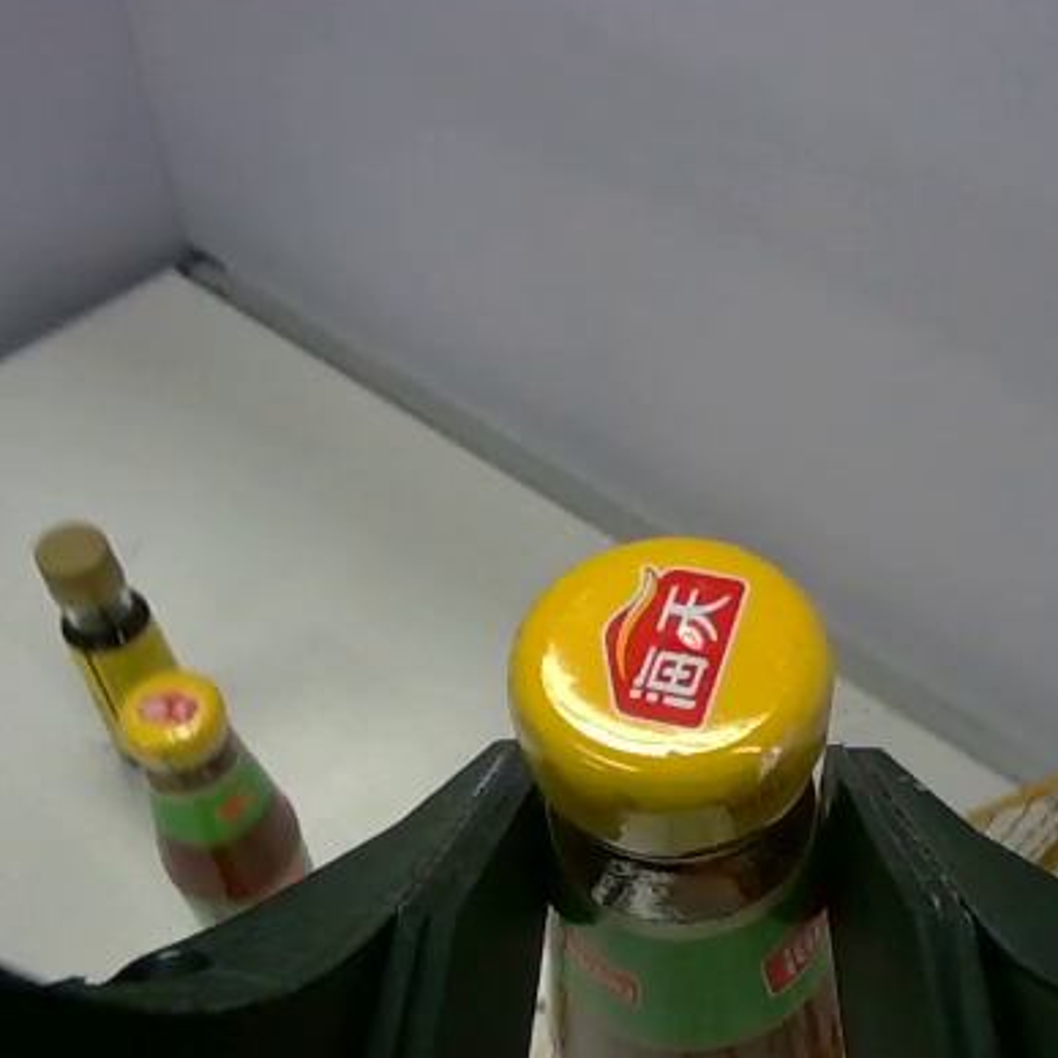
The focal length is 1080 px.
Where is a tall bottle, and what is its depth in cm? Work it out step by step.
Position in the image: (115, 642)
Opposite edges: (68, 650), (148, 610)
Span in pixels = √((148 - 68)² + (650 - 610)²) = 89 px
Actual span ≈ 3.7 cm
Distance from the camera = focal length · actual span / span in pixels = 1080 · 3.7 / 89 = 44.9 cm
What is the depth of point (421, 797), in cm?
55.2
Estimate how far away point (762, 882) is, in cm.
12.1
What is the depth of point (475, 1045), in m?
0.10
